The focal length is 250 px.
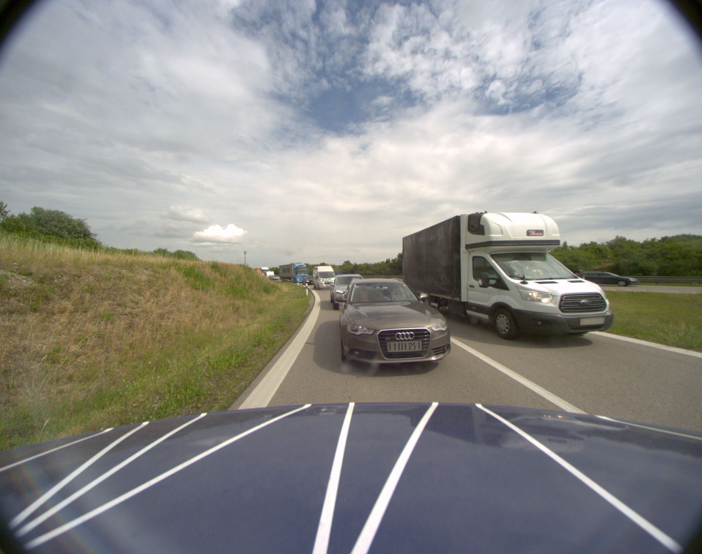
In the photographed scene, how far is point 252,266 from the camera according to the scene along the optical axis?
3469 centimetres

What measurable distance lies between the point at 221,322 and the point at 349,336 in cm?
808

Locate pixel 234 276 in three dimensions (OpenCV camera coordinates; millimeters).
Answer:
(-9604, -306, 20055)

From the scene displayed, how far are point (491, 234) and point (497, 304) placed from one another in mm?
1830

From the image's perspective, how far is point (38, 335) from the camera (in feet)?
16.4

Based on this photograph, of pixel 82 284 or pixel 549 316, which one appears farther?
pixel 82 284

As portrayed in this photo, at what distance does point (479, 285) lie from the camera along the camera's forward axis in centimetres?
610

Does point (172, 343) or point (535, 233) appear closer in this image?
point (535, 233)

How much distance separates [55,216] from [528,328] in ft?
243

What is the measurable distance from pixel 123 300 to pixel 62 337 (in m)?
2.54

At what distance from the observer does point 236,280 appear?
18.7 m

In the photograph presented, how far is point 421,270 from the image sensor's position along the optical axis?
30.4 feet

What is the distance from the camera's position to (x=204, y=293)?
12.1 metres

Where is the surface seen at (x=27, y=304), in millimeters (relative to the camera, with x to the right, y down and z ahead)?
(-7184, 545, 5458)

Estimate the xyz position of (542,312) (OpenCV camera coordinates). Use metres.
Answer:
(3.94, 0.68, 5.11)

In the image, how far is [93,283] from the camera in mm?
7397

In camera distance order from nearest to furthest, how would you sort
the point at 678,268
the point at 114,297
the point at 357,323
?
the point at 357,323 → the point at 114,297 → the point at 678,268

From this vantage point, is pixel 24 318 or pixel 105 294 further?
pixel 105 294

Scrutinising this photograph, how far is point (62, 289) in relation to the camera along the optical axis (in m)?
6.54

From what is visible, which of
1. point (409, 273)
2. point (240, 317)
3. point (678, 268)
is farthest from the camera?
point (678, 268)

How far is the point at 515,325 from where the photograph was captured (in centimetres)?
530

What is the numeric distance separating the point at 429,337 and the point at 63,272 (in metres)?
10.5

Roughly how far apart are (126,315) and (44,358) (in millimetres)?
2547
